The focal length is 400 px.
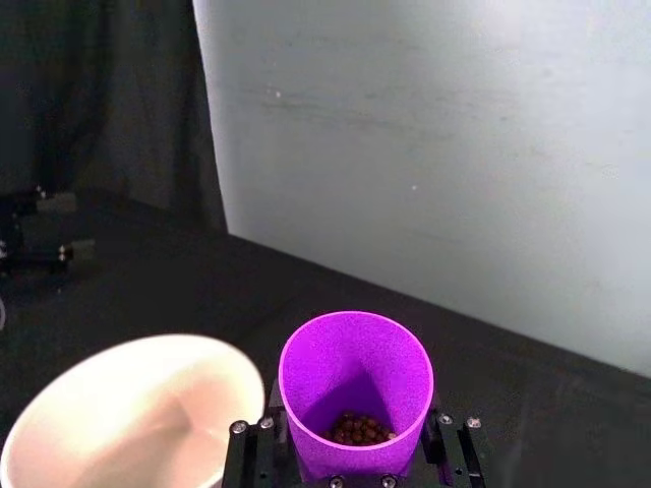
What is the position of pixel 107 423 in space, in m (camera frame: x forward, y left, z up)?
(0.267, 0.146, -0.121)

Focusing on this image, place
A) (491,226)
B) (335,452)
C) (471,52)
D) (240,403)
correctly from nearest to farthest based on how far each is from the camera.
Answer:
(335,452), (240,403), (471,52), (491,226)

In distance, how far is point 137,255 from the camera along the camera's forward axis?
559 mm

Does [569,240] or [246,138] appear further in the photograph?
[246,138]

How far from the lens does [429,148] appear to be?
70.6cm

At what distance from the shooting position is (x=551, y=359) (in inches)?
15.12

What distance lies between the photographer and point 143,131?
0.87 m

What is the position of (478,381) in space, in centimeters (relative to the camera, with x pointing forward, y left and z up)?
(35.6, -13.7, -12.3)

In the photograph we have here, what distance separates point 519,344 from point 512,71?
41.8 cm

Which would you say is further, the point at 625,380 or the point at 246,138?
the point at 246,138

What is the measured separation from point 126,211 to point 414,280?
1.832 feet

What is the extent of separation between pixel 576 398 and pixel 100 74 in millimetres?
929

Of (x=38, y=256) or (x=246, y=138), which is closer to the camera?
(x=38, y=256)

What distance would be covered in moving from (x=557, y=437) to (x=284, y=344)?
244 mm

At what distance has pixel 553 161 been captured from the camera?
1.995 feet

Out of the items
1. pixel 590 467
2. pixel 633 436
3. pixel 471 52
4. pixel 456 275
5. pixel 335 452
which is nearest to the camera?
pixel 335 452

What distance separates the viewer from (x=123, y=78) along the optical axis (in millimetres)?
810

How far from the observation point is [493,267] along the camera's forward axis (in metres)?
0.72

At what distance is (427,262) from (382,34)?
0.42 m

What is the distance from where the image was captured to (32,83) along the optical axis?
721 mm

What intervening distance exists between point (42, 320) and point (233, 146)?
2.072ft

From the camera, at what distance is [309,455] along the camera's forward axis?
13.3 cm

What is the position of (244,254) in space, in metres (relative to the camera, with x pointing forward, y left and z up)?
(0.567, 0.113, -0.014)
